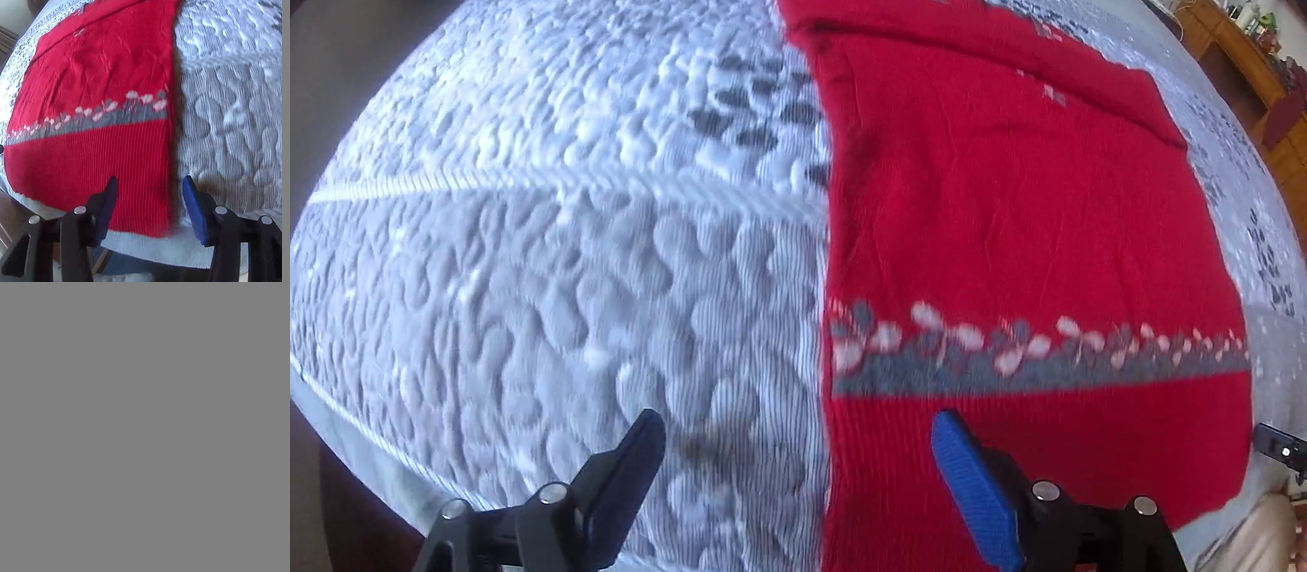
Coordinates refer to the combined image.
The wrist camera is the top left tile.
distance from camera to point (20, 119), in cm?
Close to 28.4 centimetres.

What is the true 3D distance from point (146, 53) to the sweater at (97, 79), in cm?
About 7.2 centimetres apart.

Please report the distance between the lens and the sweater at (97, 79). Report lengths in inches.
The depth is 7.9 inches.

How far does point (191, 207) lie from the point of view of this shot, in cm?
Looks like 9.5 centimetres.

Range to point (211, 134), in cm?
13.3 centimetres.

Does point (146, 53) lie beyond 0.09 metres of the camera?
yep

